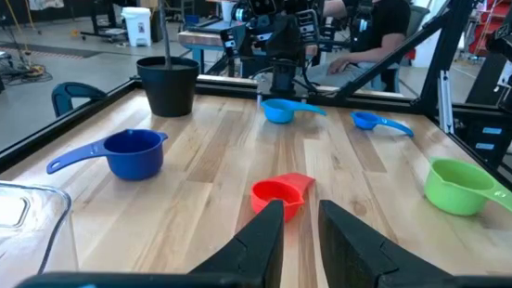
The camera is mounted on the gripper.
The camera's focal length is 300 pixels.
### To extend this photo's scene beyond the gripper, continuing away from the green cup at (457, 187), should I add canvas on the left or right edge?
left

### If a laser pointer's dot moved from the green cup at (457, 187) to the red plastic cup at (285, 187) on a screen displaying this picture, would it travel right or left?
left

